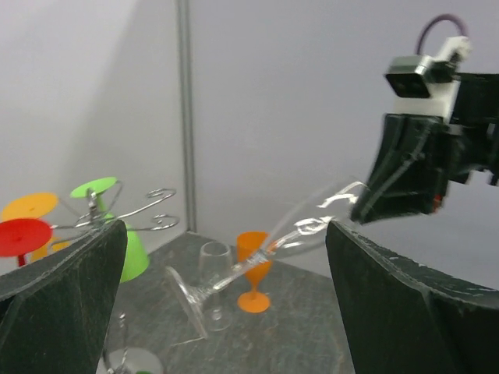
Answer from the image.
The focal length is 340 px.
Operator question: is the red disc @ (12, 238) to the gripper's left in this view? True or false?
True

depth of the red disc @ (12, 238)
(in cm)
38.4 cm or so.

